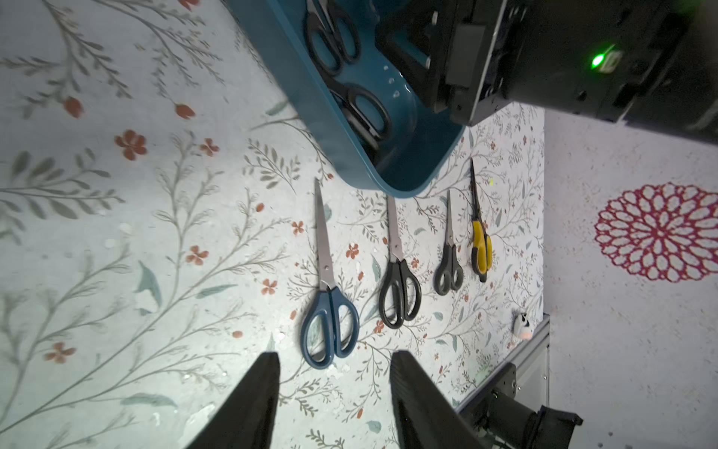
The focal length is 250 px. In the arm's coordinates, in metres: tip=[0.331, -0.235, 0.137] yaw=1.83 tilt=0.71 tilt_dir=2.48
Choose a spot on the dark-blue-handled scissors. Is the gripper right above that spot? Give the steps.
Dark-blue-handled scissors: at (330, 300)
Going straight down, the gripper lands at: (251, 281)
Error right in the picture ~ 0.069 m
Error up in the picture ~ -0.026 m
Picture right, in the arm's axes = (cos(yaw), sin(yaw)) = (cos(1.83), sin(1.83)) = (-0.256, 0.967)
Picture up, in the arm's axes = (-sin(yaw), cos(yaw)) = (-0.967, -0.256)
Move = error right * picture right + error up * picture up = 0.069 * (-0.256, 0.967) + (-0.026) * (-0.967, -0.256) = (0.007, 0.073) m
Goal = tip + move = (0.331, -0.235) + (0.007, 0.073) = (0.338, -0.162) m
Length of the move = sqrt(0.007**2 + 0.073**2) = 0.073 m
Lined up (within 0.02 m)? 0.073 >= 0.02, so no
